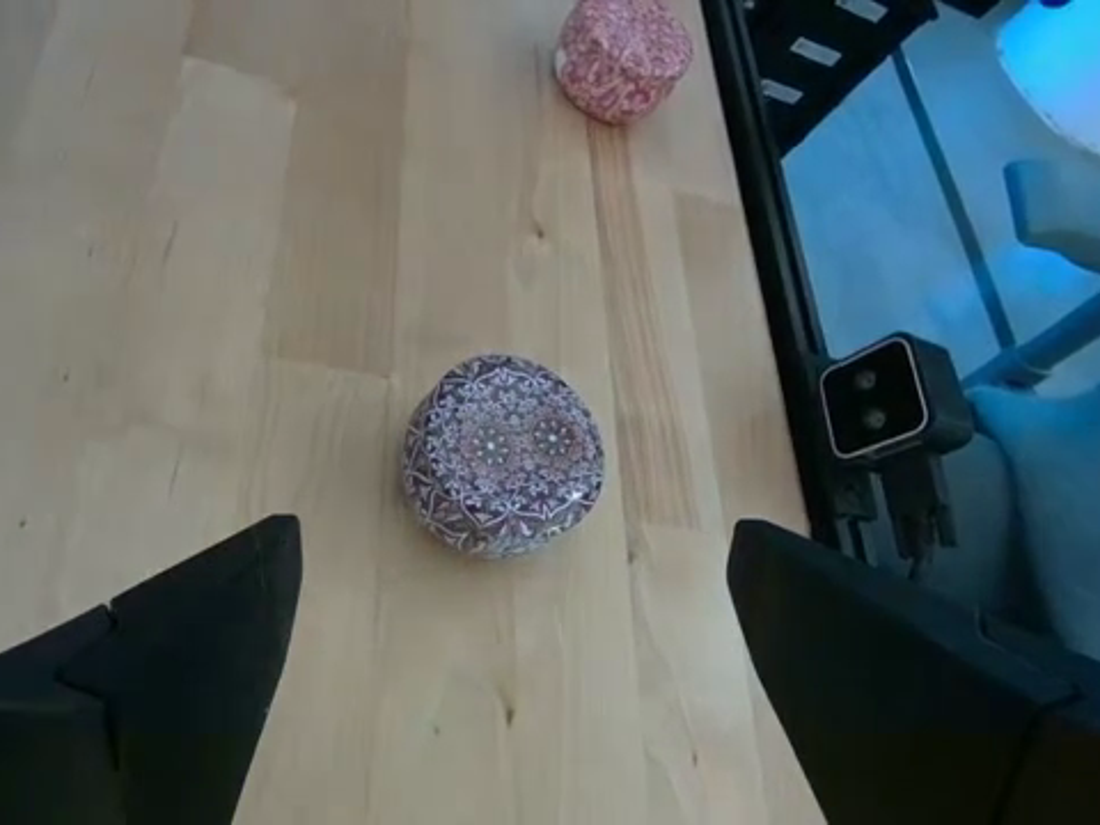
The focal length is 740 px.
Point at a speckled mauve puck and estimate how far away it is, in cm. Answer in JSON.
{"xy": [500, 450], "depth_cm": 23.2}
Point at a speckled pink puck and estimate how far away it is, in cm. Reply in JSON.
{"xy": [624, 56], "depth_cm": 34.6}
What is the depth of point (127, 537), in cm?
22.0
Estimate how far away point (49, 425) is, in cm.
22.5
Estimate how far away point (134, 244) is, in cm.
26.1
